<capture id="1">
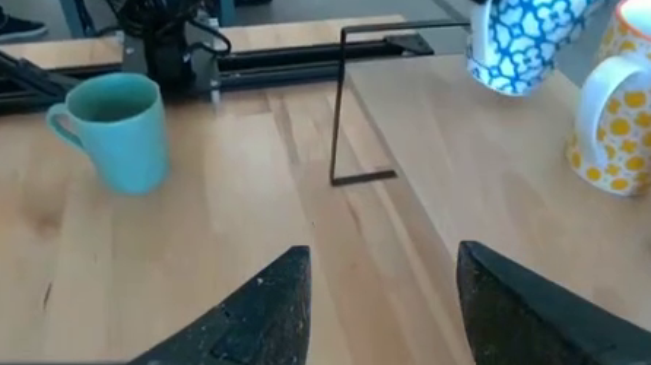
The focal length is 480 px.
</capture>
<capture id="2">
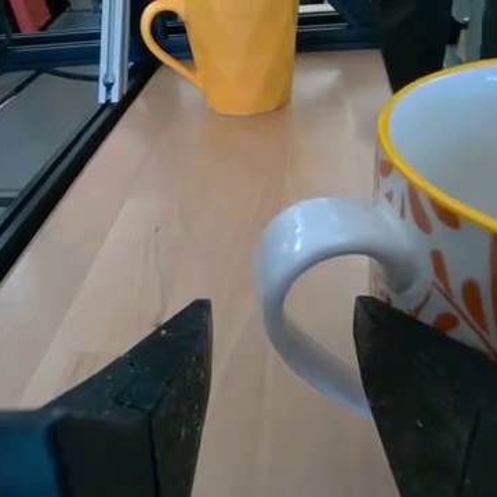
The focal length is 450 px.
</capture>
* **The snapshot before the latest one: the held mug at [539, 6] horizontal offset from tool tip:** 12.2 centimeters to the right
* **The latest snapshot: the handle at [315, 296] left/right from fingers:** 2.3 centimeters to the right
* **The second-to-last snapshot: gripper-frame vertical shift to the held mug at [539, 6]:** 6.1 centimeters up
